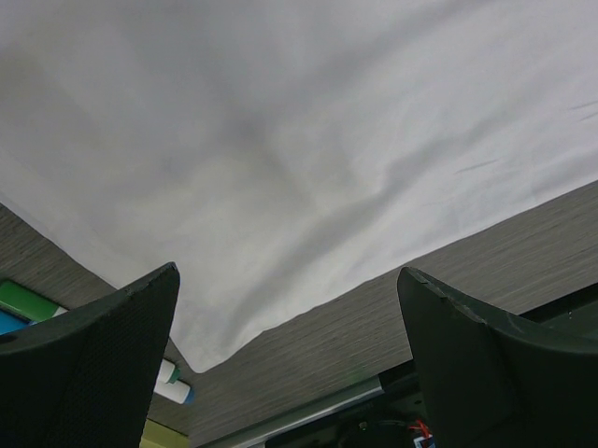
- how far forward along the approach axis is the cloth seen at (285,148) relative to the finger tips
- ~0.055 m.
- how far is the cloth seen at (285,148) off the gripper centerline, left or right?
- Left by 0.003 m.
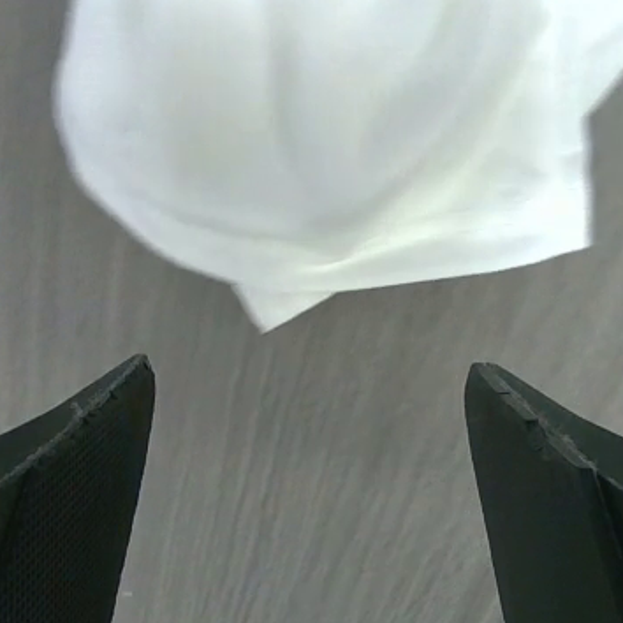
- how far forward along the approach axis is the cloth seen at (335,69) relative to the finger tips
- ~0.070 m.
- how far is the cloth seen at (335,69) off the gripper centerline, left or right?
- Right by 0.005 m.
